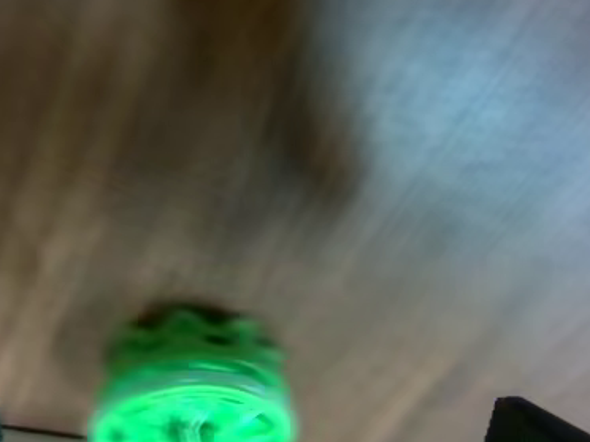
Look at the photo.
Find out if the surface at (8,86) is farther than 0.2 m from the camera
No.
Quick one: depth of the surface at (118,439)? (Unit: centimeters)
About 12.6 cm.
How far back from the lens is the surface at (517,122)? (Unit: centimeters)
About 11.3 cm.
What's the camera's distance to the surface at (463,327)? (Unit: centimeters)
About 15.7 cm.
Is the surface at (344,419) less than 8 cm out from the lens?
No.
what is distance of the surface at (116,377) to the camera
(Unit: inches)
About 4.9 in.
